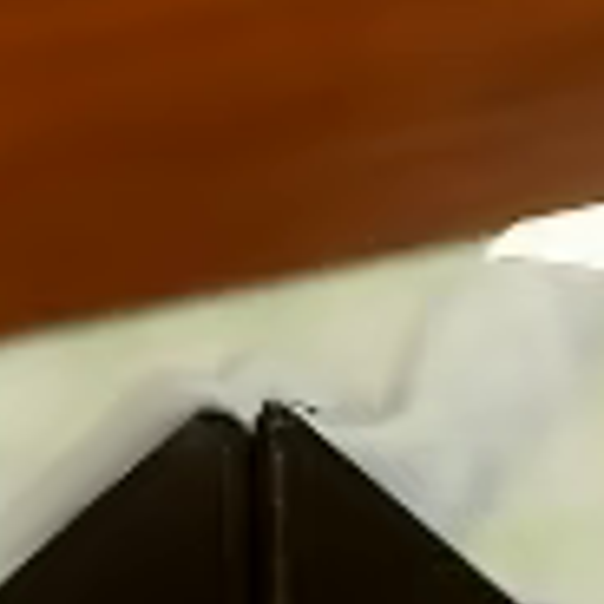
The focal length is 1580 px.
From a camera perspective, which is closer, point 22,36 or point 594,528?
point 594,528

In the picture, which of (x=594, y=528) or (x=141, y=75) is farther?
(x=141, y=75)

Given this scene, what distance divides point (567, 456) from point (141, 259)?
8.56 inches

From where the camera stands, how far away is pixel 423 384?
2.282 ft

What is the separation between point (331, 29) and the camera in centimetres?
81.5

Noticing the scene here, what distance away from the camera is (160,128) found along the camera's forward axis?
783 mm

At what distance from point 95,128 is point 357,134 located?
131mm

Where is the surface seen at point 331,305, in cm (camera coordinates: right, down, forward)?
(1.3, 0.1, 71.5)

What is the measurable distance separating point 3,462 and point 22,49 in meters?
0.235

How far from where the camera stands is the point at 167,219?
756 millimetres

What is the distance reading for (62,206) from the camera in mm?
757

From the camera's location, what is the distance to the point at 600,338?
0.707 m

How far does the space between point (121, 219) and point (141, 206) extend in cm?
1.2

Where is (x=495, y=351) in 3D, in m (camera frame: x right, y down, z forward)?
(0.086, 0.022, 0.704)

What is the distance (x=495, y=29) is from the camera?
820mm

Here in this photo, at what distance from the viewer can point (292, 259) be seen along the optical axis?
74.6 cm

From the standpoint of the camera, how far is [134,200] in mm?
761

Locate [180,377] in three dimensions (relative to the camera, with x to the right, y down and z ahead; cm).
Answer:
(-5.3, 3.3, 69.6)

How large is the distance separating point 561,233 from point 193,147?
0.606ft

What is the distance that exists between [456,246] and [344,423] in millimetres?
107
